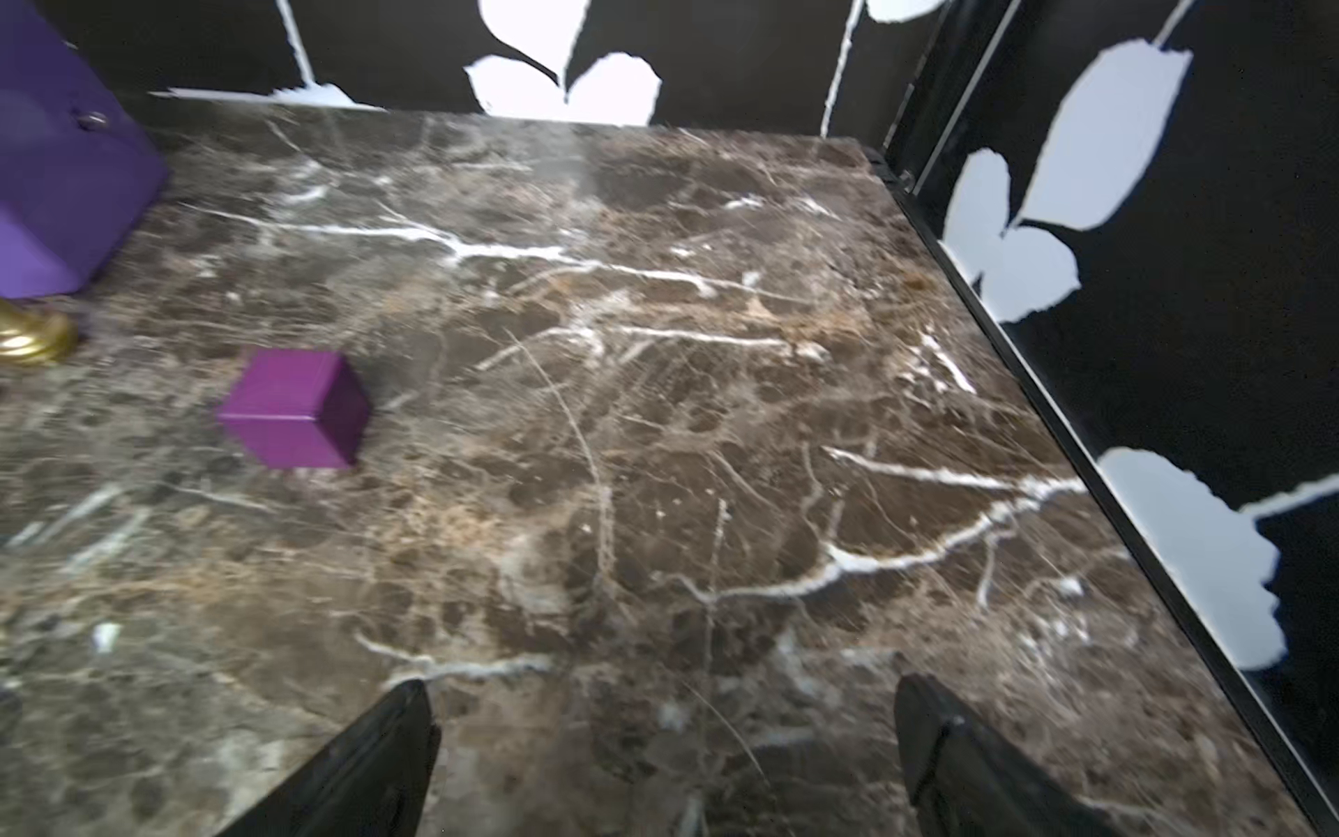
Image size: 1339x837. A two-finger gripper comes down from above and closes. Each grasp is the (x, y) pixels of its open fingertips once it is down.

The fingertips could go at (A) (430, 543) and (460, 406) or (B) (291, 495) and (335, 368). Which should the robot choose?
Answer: B

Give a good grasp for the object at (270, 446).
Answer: [[195, 508], [419, 376]]

